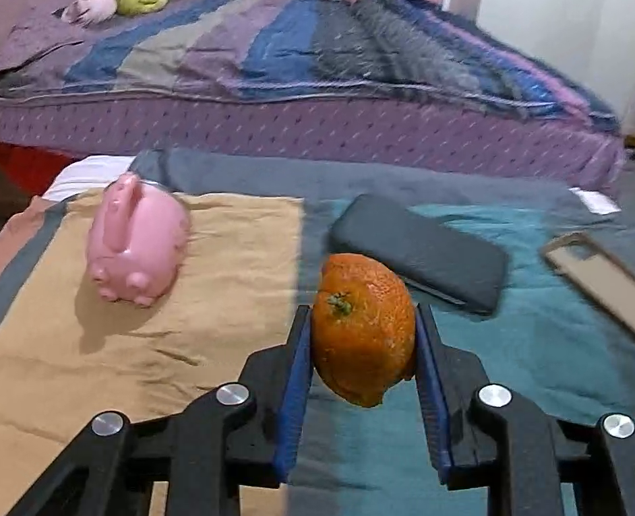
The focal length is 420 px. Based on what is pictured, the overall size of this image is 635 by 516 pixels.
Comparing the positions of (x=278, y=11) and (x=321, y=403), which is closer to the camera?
(x=321, y=403)

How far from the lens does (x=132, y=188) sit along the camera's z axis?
25.1 centimetres

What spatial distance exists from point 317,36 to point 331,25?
9.43 inches

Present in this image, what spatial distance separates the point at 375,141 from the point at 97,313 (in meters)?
0.717

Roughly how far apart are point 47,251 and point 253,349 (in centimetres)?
21.4

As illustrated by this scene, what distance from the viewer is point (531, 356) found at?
0.275 metres

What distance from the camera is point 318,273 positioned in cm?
33.1

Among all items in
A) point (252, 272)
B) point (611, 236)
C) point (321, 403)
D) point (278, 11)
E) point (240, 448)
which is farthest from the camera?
point (278, 11)

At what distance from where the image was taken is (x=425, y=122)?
0.836 meters

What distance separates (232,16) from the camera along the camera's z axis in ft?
4.234

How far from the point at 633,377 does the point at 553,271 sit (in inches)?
5.19

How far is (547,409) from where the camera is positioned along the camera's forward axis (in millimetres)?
239

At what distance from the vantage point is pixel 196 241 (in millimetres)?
347

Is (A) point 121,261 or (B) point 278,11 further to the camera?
(B) point 278,11

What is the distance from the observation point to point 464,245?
1.145 ft

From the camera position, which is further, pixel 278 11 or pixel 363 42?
pixel 278 11

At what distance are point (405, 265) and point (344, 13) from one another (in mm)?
1614

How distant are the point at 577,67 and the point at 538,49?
292mm

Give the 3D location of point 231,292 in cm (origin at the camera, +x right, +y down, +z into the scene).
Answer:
(-6.5, 2.7, 31.1)

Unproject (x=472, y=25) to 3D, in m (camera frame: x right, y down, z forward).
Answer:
(0.780, -1.188, 1.787)

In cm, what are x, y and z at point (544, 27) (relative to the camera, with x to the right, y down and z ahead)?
(124.1, -126.2, 179.9)

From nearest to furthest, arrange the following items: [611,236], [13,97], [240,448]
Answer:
[240,448] < [611,236] < [13,97]

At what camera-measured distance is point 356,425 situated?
236 millimetres
